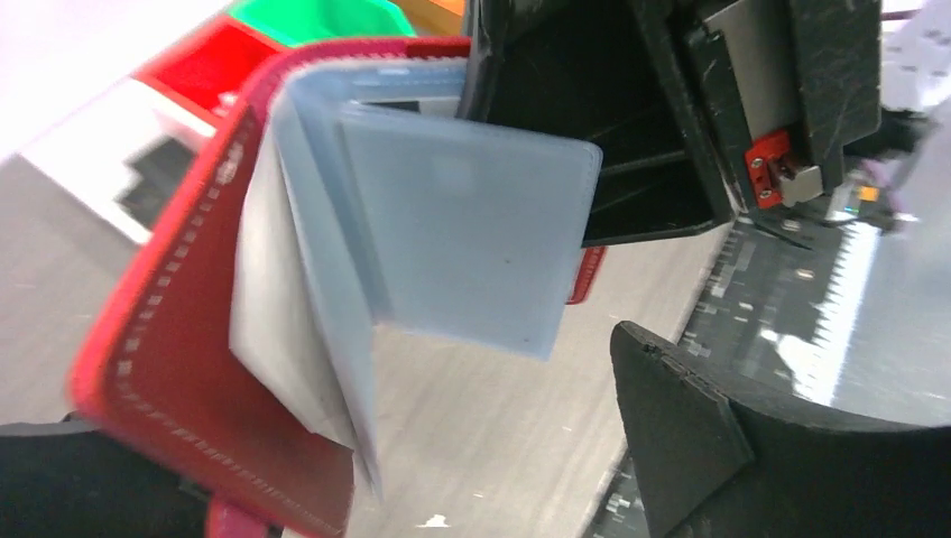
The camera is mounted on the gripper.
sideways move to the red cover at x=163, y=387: 4.4 cm to the left
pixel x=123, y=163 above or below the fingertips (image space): above
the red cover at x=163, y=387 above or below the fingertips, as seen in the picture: below
